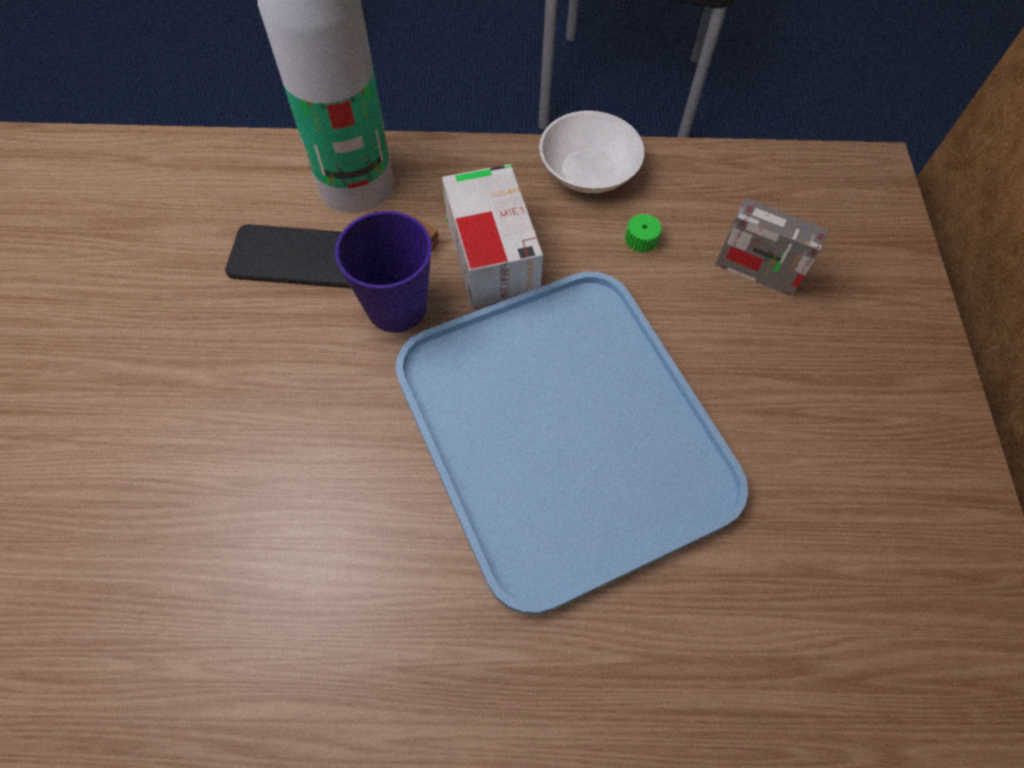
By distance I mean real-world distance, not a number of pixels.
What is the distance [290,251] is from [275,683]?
436 millimetres

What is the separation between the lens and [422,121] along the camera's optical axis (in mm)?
2025

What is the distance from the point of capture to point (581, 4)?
226.8 cm

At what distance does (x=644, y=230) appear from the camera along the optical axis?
2.587 feet

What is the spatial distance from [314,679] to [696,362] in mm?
461

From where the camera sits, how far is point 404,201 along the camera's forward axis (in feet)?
2.727

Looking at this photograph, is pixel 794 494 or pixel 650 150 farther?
pixel 650 150

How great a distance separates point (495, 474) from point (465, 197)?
11.29 inches

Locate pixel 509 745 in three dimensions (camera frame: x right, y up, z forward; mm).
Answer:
(-2, -287, 575)

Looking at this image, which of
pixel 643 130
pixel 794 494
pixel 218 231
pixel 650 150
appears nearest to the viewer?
pixel 794 494

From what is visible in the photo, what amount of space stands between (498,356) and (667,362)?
0.555 ft

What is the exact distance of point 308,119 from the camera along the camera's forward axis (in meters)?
0.707

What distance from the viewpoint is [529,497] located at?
0.667 meters

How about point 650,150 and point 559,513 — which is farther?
point 650,150

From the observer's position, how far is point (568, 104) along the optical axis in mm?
2064

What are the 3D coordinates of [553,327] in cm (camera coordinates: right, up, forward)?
(4.3, 5.9, 75.2)

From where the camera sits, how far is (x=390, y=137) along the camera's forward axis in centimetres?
87.7
